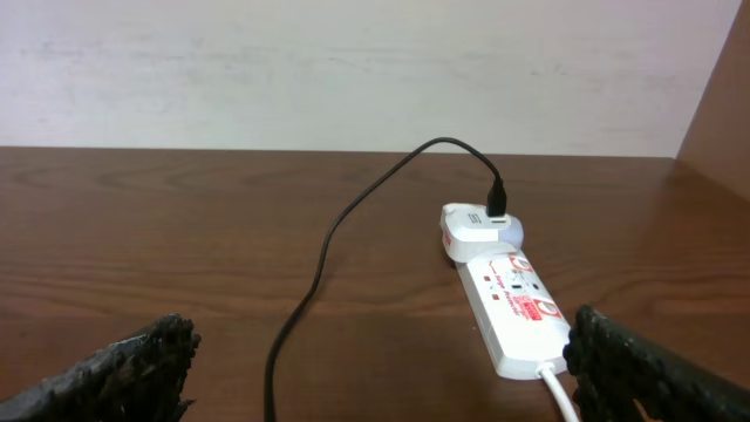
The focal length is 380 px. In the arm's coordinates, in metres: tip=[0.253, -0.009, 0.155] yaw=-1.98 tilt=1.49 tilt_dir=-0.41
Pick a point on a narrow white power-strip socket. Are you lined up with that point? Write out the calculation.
Narrow white power-strip socket: pixel (524, 327)
Where the gripper would land if lowered vertically: below the picture
Error right in the picture: about 0.112 m
Error up in the picture: about 0.136 m
Picture right, in the arm's axes = (cos(yaw), sin(yaw)) = (cos(-1.98), sin(-1.98)) = (-0.398, -0.917)
Picture up, in the arm's axes = (-sin(yaw), cos(yaw)) = (0.917, -0.398)
Move = error right * picture right + error up * picture up = 0.112 * (-0.398, -0.917) + 0.136 * (0.917, -0.398) = (0.080, -0.157) m
New position = tip + move = (0.253, -0.009) + (0.080, -0.157) = (0.333, -0.166) m
Distance to move = sqrt(0.080^2 + (-0.157)^2) = 0.176 m
Lined up (within 0.02 m)? 0.176 >= 0.02, so no
